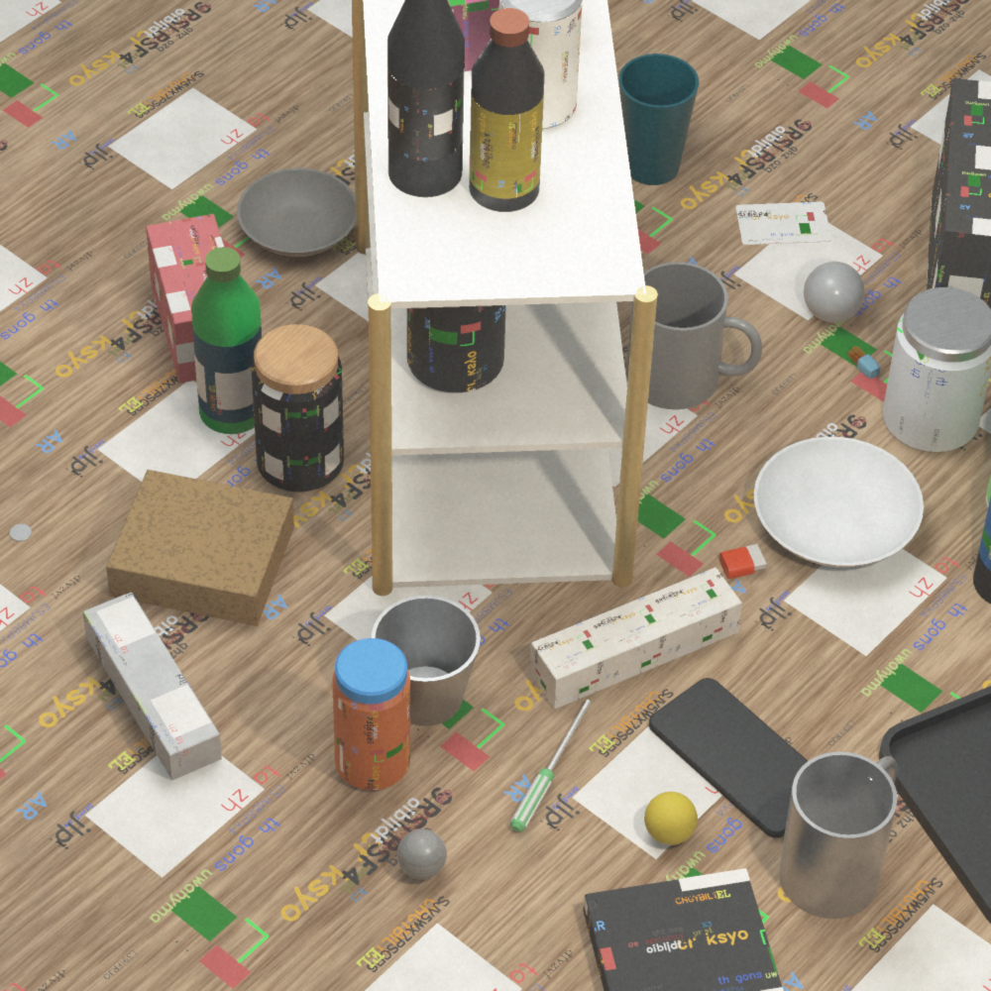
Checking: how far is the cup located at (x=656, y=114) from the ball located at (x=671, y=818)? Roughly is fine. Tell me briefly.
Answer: Estimated: 0.8 meters.
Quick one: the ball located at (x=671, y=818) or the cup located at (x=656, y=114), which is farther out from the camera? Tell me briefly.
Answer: The cup, I'd say.
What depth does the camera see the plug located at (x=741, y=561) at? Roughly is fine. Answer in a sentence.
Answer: The camera is 2.6 meters from the plug located at (x=741, y=561).
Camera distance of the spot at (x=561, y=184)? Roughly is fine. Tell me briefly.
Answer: About 2.5 meters from the camera.
